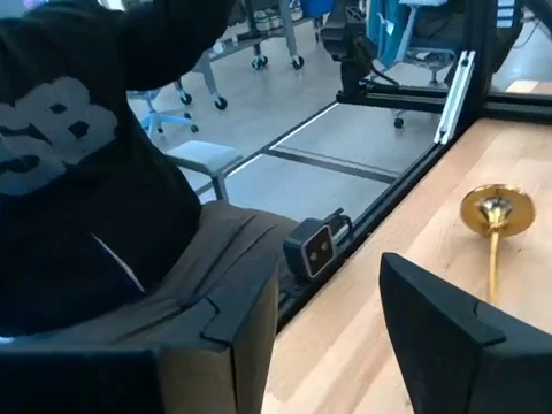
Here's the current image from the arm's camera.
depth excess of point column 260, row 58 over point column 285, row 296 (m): 3.860
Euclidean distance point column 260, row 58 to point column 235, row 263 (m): 3.955
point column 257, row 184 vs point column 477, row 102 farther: point column 257, row 184
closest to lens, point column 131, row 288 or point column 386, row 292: point column 386, row 292
